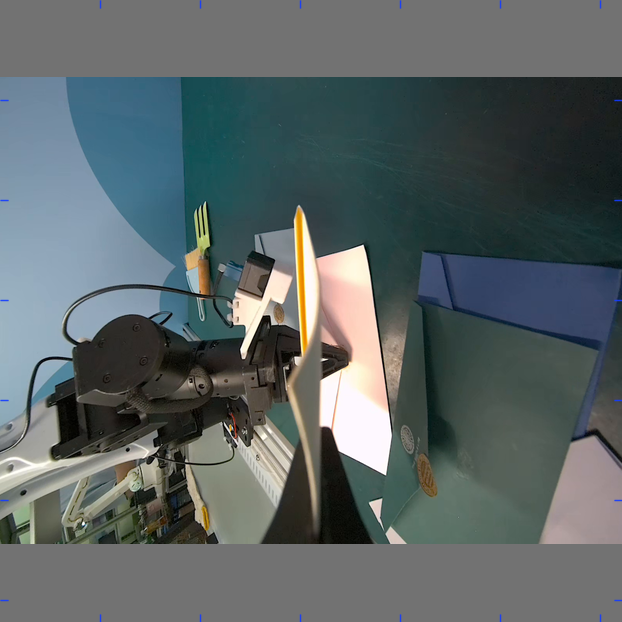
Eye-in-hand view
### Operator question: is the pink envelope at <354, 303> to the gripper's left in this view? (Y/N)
N

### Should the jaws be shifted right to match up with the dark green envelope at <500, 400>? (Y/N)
Y

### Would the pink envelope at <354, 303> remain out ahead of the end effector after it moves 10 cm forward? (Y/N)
Y

